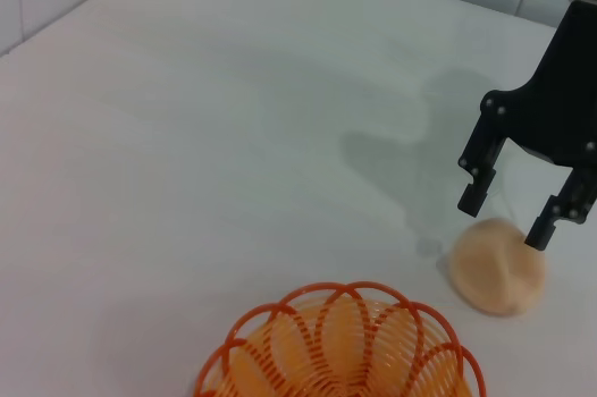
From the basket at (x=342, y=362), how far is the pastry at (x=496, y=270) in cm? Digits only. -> 12.4
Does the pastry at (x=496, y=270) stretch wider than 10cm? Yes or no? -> no
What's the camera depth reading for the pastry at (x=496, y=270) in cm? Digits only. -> 43.9
